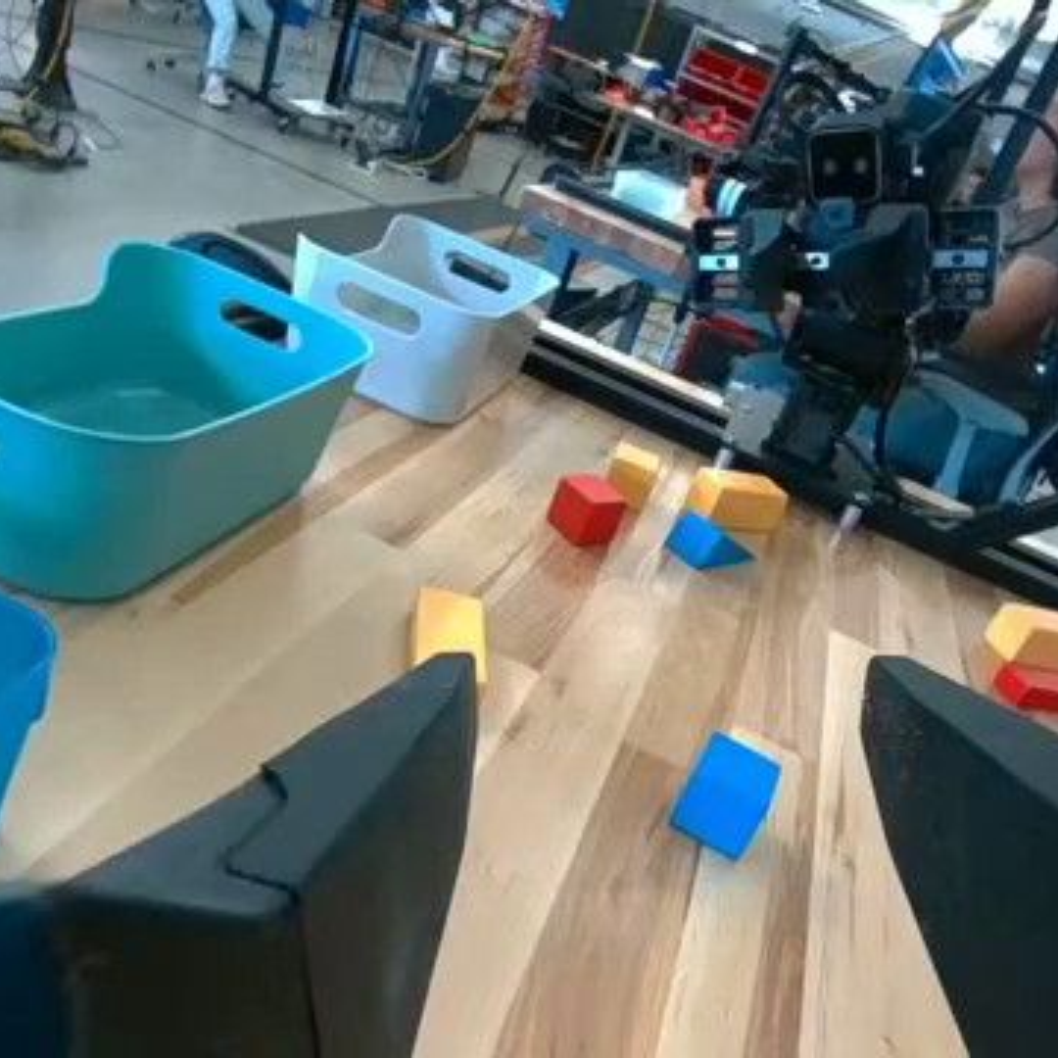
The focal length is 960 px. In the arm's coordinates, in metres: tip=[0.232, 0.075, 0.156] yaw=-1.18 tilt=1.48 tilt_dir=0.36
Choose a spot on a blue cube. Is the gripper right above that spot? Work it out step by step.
Blue cube: at (721, 809)
Going straight down, the gripper lands: below the picture
Offset right in the picture ≈ 0.093 m
Offset up in the picture ≈ 0.188 m
Picture right, in the arm's axes = (cos(yaw), sin(yaw)) = (cos(-1.18), sin(-1.18)) = (0.381, -0.925)
Picture up, in the arm's axes = (-sin(yaw), cos(yaw)) = (0.925, 0.381)
Move = offset right × picture right + offset up × picture up = 0.093 × (0.381, -0.925) + 0.188 × (0.925, 0.381) = (0.209, -0.014) m
Goal = tip + move = (0.232, 0.075) + (0.209, -0.014) = (0.441, 0.061) m
Length of the move = √(0.209² + (-0.014)²) = 0.209 m
Lined up (within 0.02 m)? 0.209 ≥ 0.02, so no
